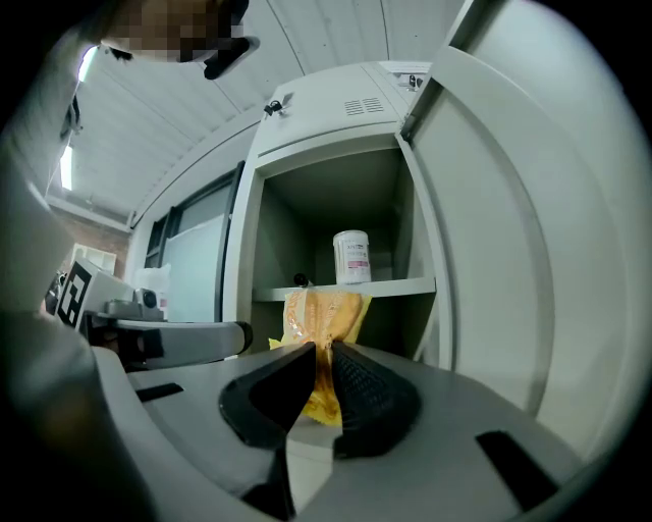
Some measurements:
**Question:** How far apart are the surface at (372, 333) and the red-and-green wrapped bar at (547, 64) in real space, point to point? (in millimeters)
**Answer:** This image doesn't seem to have a red-and-green wrapped bar in it.

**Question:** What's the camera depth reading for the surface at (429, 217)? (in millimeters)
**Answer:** ~143 mm

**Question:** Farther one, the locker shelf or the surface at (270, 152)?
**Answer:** the surface at (270, 152)

